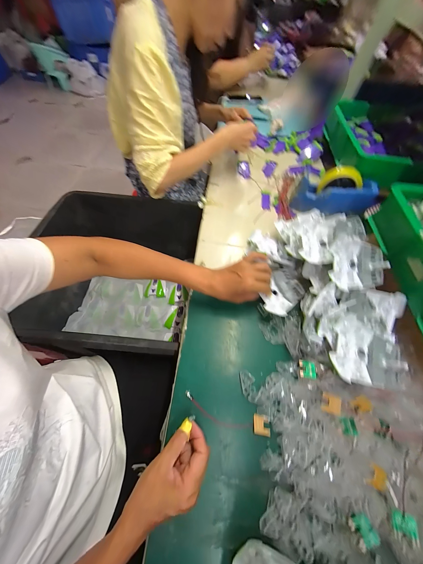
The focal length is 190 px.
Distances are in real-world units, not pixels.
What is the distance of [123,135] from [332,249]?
655mm

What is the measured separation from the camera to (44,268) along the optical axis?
246 mm

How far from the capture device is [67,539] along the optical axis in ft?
0.93

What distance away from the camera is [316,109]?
30.19 inches

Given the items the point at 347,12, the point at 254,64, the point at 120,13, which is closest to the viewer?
the point at 120,13

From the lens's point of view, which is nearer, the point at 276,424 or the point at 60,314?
the point at 276,424

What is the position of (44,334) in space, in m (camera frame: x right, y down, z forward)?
(-0.351, 0.110, 0.407)

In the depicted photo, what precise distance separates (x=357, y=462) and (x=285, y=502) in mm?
117

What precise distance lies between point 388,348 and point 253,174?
61.9cm

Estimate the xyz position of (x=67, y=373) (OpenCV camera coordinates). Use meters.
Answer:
(-0.287, 0.183, 0.387)

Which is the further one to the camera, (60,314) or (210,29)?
(60,314)

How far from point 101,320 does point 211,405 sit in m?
0.57

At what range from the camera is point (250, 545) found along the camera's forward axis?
9.80 inches

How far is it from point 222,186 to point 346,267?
17.57 inches

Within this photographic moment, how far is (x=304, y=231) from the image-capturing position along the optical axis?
406 mm

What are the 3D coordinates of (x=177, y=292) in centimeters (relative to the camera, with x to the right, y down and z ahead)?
(-13.8, 4.1, 77.5)

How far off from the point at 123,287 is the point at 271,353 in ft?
2.15

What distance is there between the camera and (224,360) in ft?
1.22

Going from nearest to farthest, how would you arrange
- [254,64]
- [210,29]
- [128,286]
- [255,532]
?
[255,532] < [210,29] < [128,286] < [254,64]

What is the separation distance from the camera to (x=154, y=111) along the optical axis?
446 millimetres

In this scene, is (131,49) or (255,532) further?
(131,49)

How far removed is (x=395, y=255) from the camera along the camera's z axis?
14.30 inches

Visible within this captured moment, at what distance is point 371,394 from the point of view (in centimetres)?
31.1
